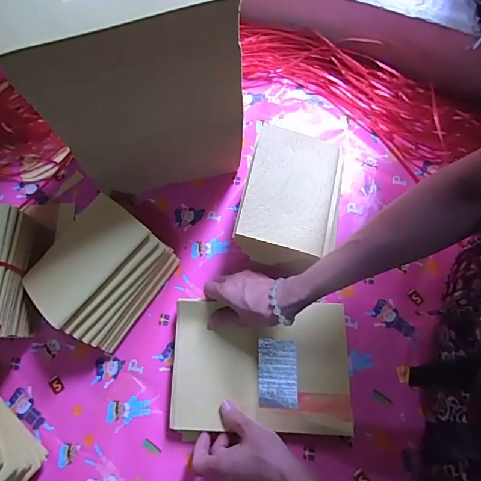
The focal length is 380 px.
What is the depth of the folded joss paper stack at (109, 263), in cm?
53.6
